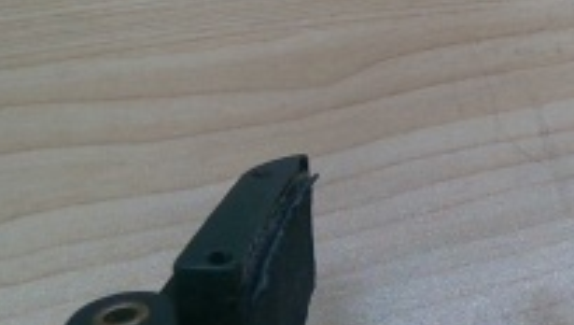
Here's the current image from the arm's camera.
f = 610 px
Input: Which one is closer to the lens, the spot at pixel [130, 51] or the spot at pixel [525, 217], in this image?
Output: The spot at pixel [525, 217] is nearer the lens.
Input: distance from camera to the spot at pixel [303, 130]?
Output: The depth is 151 millimetres.
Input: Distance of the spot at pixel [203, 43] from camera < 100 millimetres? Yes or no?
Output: no
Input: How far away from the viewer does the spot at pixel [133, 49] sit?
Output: The spot at pixel [133, 49] sits about 171 millimetres away.
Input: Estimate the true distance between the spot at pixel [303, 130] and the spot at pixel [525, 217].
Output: I get 57 millimetres.
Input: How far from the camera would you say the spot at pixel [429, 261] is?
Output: Somewhere near 130 millimetres.
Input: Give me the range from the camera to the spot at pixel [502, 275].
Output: The spot at pixel [502, 275] sits about 126 millimetres away.
